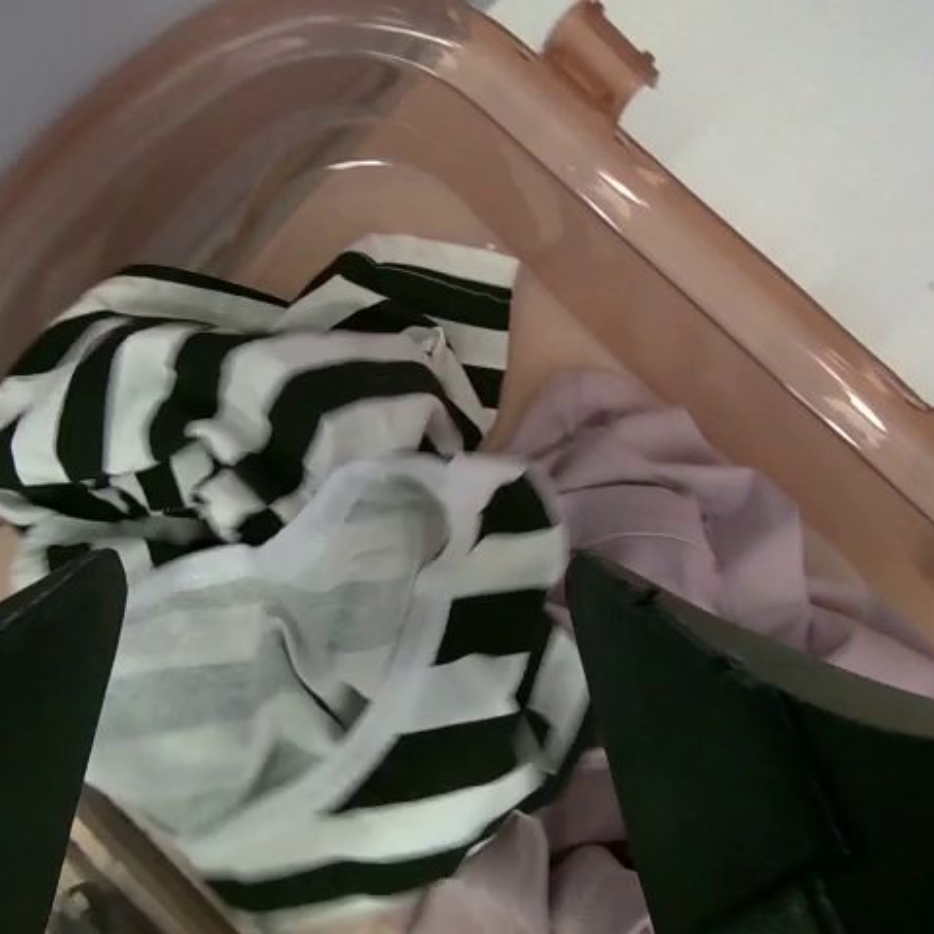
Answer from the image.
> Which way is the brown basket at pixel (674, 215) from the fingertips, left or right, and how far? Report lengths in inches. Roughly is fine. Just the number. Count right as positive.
+4
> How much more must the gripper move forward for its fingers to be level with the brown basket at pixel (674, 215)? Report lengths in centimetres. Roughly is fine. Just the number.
16
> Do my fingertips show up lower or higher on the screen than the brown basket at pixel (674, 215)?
lower
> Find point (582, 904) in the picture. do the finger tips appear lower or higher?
higher
